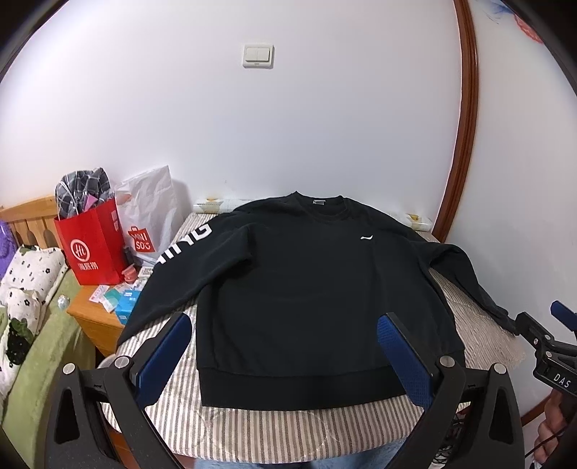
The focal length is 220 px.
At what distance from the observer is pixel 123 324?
1.497 ft

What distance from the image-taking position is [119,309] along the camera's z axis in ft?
1.46

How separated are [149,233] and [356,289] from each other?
1.946ft

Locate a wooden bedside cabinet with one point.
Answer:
[97,317]

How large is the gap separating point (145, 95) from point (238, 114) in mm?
337

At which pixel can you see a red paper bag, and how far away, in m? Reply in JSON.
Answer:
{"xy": [92, 245], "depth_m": 0.489}

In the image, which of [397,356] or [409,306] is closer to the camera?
[397,356]

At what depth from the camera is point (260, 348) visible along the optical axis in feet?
1.01

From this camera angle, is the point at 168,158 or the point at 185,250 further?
the point at 168,158

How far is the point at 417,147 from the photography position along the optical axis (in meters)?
0.61

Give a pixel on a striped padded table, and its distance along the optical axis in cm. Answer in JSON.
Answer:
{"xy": [288, 429], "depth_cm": 20.7}

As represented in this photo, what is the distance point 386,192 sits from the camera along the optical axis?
2.300 ft

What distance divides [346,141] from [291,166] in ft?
0.63

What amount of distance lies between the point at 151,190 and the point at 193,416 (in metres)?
0.58

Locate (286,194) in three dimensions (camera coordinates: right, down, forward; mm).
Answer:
(13, -170, 701)

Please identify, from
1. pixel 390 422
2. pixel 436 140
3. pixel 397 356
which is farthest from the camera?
pixel 436 140

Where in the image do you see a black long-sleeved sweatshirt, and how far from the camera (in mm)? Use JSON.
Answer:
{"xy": [310, 288], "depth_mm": 421}

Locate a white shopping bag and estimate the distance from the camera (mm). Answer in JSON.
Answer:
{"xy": [149, 213], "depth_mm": 568}

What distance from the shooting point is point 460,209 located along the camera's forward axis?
2.171ft

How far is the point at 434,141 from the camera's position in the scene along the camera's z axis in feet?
1.94

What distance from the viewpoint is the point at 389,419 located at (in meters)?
0.21

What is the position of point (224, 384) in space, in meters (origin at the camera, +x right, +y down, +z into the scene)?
(-0.077, 0.183, 0.247)
